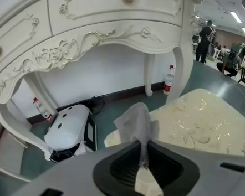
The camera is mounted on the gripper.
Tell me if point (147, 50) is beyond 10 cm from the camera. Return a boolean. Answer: True
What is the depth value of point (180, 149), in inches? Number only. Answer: 2.4
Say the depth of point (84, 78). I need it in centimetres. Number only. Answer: 67.3
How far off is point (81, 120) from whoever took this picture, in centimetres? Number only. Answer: 47.0
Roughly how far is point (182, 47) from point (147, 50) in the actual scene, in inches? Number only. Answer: 6.4
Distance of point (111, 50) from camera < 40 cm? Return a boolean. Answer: False
